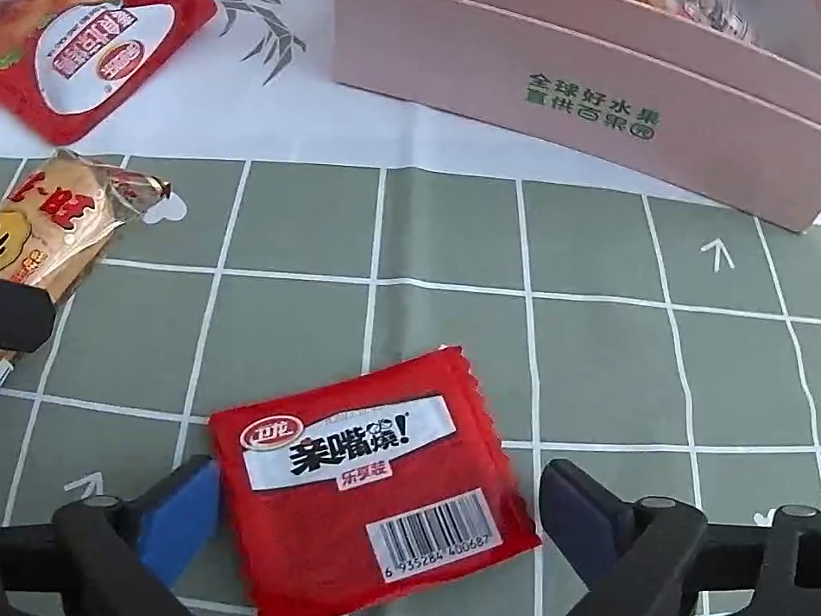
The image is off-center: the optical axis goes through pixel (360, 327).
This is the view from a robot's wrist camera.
1. What translation vector, in m, points from the camera to the flat red spicy snack packet? Axes: x right, y down, z forward.
-0.002, 0.043, 0.151
